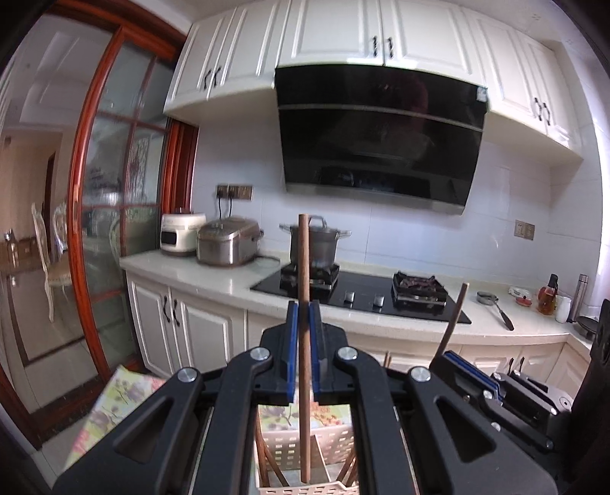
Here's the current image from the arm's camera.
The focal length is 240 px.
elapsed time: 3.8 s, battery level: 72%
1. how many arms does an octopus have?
an octopus has eight arms.
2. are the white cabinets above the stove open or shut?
the white cabinets above the stove are shut.
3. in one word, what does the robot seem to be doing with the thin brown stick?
grasping
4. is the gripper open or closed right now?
it's closed, or very nearly, around a thin brown stick.
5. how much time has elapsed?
3.8 seconds have elapsed.
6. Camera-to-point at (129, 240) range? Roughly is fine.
Roughly 116 cm from the viewpoint.
